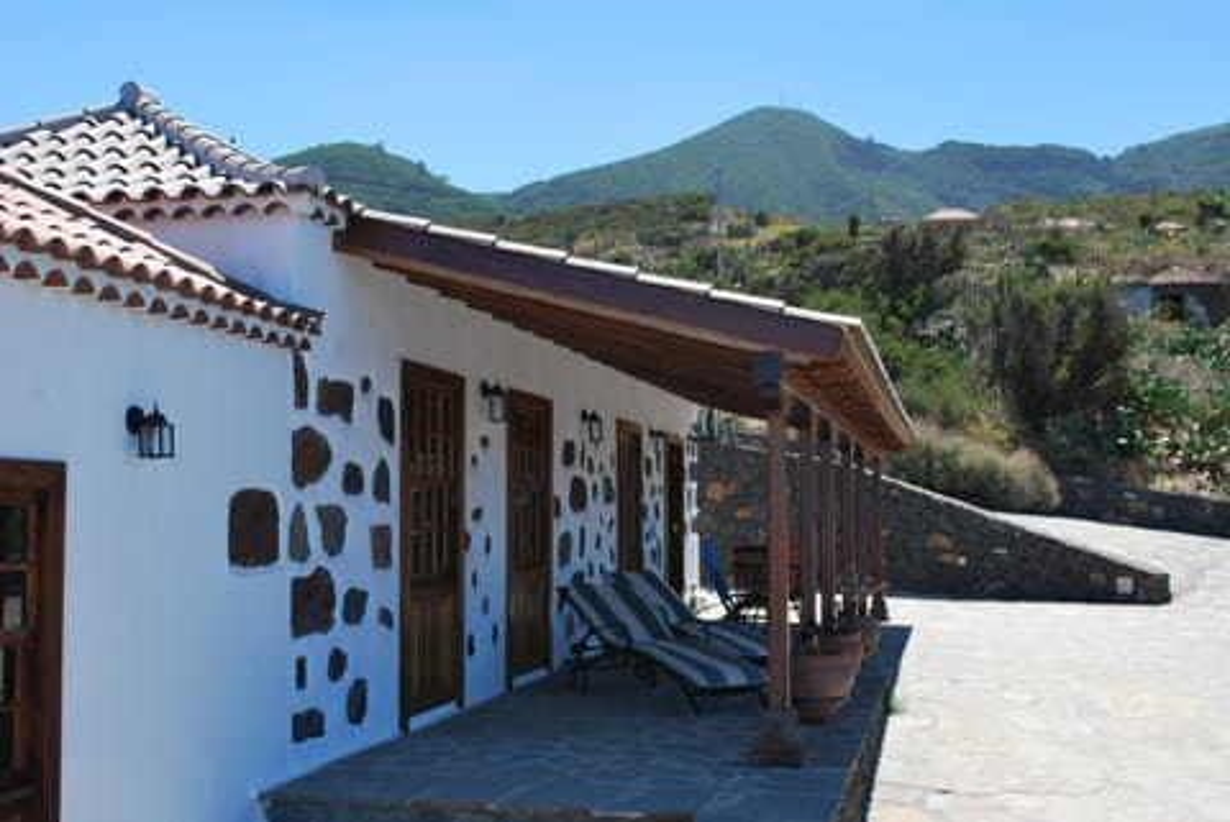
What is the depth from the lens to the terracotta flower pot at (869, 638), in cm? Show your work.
Opposite edges: (864, 618), (868, 659)
True size across the line of sight ≈ 33.5 cm
Size in the image = √((868 − 864)² + (659 − 618)²) = 41 px
Focal length ≈ 1410 px
Distance = focal length × true size ÷ size in the image = 1410 × 33.5 ÷ 41 = 1152.1 cm
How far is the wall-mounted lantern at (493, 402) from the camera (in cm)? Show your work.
Opposite edges: (494, 382), (494, 423)
True size across the line of sight ≈ 26.3 cm
Size in the image = 423 − 382 = 41 px
Distance = focal length × true size ÷ size in the image = 1410 × 26.3 ÷ 41 = 904.5 cm
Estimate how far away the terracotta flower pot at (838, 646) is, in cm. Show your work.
Opposite edges: (818, 647), (863, 647)
True size across the line of sight ≈ 28.6 cm
Size in the image = 863 − 818 = 45 px
Distance = focal length × true size ÷ size in the image = 1410 × 28.6 ÷ 45 = 896.1 cm
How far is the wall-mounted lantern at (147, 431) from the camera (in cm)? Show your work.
Opposite edges: (155, 407), (155, 459)
True size across the line of sight ≈ 19.6 cm
Size in the image = 459 − 407 = 52 px
Distance = focal length × true size ÷ size in the image = 1410 × 19.6 ÷ 52 = 531.5 cm
